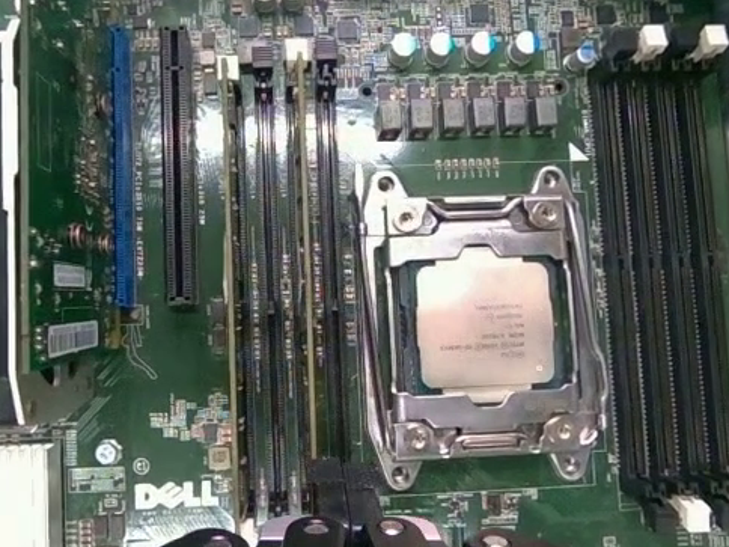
[request] How wide should I open the fingers to get around the processor @ (481, 326)? Roughly is fine. Reply in plain English.
[reply] Something like 4 cm.
[request] How far away from the viewer does the ram @ (308, 267) sit? Roughly is fine. Reply in plain English.
[reply] Depth: 19 cm.
[request] From this vantage point, how far off is the processor @ (481, 326)? Roughly is fine. Reply in plain English.
[reply] Around 19 cm.
